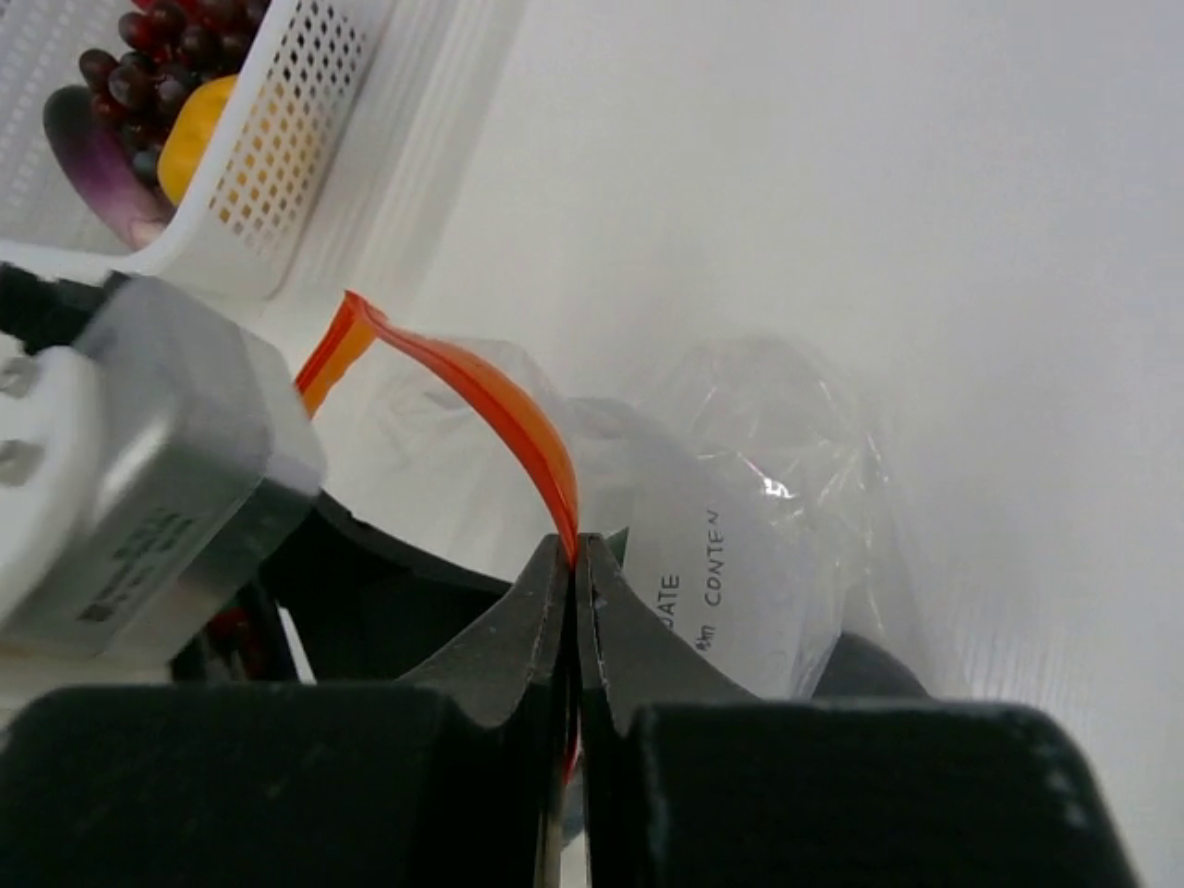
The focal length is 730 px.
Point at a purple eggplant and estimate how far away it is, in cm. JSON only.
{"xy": [87, 148], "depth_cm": 43.9}
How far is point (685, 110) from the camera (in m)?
0.395
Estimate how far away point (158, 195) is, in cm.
43.7
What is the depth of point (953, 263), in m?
0.337
